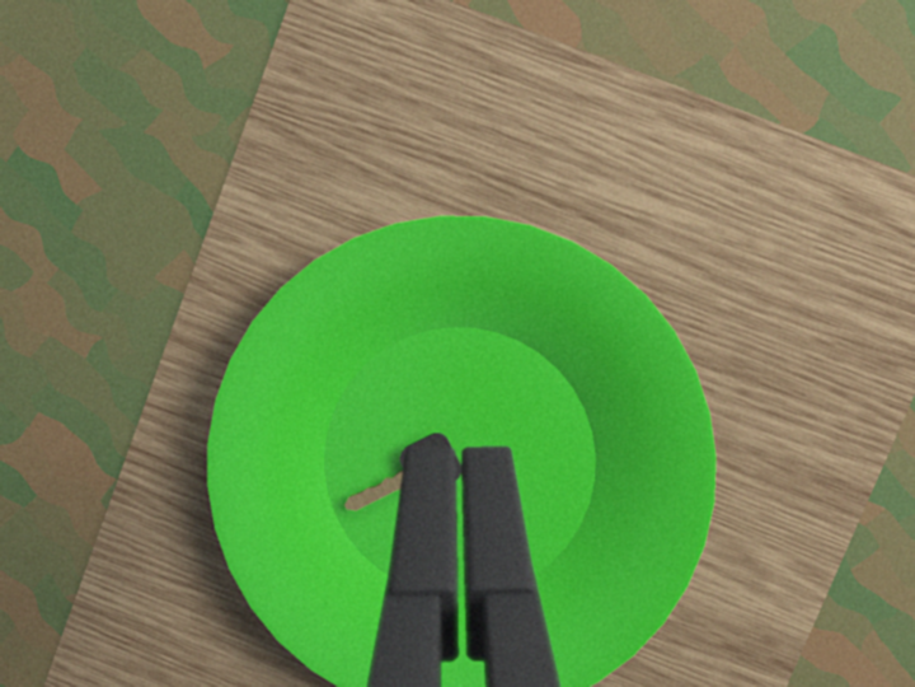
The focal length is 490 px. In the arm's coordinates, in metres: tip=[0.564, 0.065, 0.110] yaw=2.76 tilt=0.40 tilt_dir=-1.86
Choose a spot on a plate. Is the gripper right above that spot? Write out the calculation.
Plate: pixel (467, 375)
Spot straight below the gripper: (466, 398)
Offset right in the picture ~ 0.000 m
Offset up in the picture ~ 0.009 m
Picture right, in the arm's axes = (cos(yaw), sin(yaw)) = (cos(2.76), sin(2.76)) = (-0.928, 0.372)
Picture up, in the arm's axes = (-sin(yaw), cos(yaw)) = (-0.372, -0.928)
Move = offset right * picture right + offset up * picture up = 0.000 * (-0.928, 0.372) + 0.009 * (-0.372, -0.928) = (-0.003, -0.008) m
Target = tip + move = (0.564, 0.065) + (-0.003, -0.008) = (0.561, 0.057) m
Distance to move = sqrt((-0.003)**2 + (-0.008)**2) = 0.009 m
Lined up (within 0.02 m)? 0.009 < 0.02, so yes
